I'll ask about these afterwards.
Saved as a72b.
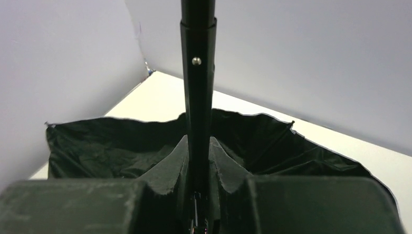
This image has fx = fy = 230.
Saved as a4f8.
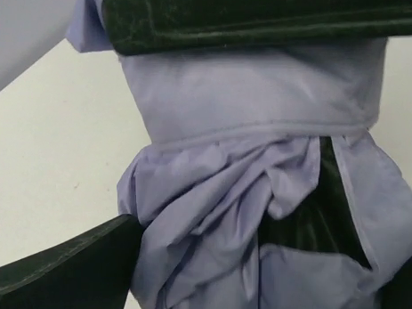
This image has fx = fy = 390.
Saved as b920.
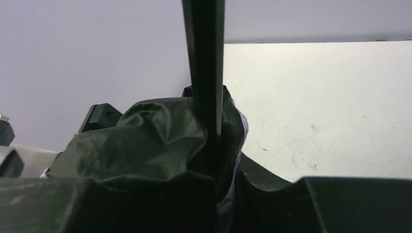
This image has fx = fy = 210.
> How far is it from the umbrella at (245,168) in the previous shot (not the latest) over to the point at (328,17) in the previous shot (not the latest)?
around 39 millimeters
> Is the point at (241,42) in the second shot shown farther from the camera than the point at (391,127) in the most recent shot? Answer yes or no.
no
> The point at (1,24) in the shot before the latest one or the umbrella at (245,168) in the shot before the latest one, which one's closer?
the umbrella at (245,168) in the shot before the latest one
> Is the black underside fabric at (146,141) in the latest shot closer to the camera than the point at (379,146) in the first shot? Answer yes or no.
yes
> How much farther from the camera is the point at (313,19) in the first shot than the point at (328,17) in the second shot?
366 millimeters
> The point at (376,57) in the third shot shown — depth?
around 490 millimeters
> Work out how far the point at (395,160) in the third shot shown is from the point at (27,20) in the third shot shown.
around 867 millimeters
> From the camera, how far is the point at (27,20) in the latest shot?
around 520 millimeters
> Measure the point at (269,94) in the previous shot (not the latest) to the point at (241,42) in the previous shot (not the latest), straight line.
around 15 millimeters
